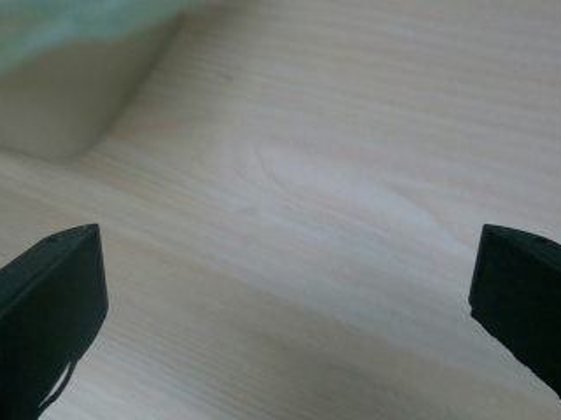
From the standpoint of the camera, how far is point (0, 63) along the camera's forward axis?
148 mm

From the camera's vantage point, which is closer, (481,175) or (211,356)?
(211,356)

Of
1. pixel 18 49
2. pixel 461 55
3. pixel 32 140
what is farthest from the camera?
pixel 461 55

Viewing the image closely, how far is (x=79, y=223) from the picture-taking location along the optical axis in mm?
186

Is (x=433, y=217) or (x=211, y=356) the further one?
(x=433, y=217)

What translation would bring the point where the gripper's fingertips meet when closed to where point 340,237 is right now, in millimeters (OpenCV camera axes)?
(27, 6, 64)

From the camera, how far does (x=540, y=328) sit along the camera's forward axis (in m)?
0.078

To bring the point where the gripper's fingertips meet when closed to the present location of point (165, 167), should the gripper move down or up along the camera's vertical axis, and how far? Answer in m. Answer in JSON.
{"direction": "up", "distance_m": 0.029}

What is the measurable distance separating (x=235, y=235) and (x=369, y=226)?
0.062 metres

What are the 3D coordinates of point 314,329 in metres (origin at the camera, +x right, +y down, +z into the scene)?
(0.014, 0.050, 0.159)

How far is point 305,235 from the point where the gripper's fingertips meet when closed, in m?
0.066

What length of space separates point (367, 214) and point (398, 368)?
6.7cm

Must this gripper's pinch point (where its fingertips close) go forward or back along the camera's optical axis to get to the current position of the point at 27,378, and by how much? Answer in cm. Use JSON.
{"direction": "back", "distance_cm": 5.3}

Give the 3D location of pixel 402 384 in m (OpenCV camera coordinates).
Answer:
(0.046, 0.067, 0.149)

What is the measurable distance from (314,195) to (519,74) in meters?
0.133

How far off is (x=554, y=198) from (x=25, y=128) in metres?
0.251

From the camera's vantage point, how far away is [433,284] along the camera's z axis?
0.542 ft

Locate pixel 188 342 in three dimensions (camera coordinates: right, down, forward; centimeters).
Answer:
(-3.9, 5.6, 15.8)

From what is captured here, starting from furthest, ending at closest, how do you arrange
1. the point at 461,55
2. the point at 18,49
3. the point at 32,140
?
the point at 461,55
the point at 32,140
the point at 18,49

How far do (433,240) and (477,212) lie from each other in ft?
0.083

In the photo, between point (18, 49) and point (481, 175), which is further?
point (481, 175)

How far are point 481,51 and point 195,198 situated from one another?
18.1 centimetres

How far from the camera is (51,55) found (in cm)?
16.3

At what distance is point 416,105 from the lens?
8.19 inches

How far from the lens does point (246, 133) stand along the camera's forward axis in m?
0.205

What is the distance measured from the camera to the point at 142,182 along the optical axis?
19.4 centimetres

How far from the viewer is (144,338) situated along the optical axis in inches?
6.27
